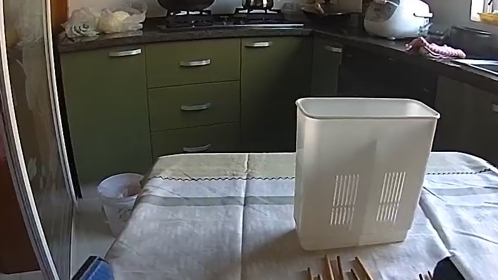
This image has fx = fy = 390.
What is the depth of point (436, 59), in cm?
123.6
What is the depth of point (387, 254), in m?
0.41
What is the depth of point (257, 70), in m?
1.92
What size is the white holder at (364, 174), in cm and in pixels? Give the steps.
Actual size ≈ 16.7 cm
Opposite edges: (363, 246), (368, 98)
Size in pixels = sqrt((368 - 363)^2 + (246 - 98)^2) = 148 px
